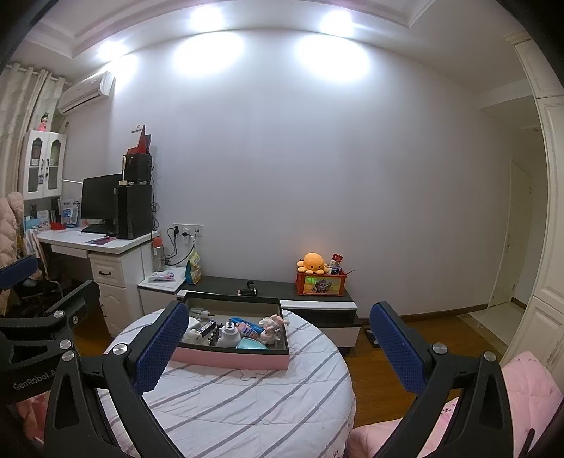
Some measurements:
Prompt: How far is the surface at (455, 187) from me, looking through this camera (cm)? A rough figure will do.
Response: 149 centimetres

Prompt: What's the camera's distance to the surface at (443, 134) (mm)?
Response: 1389 millimetres

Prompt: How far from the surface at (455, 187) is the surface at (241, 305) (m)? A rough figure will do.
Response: 2.12 metres

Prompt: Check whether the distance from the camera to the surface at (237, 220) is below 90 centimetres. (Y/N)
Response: N

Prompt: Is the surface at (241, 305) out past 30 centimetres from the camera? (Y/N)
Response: Y

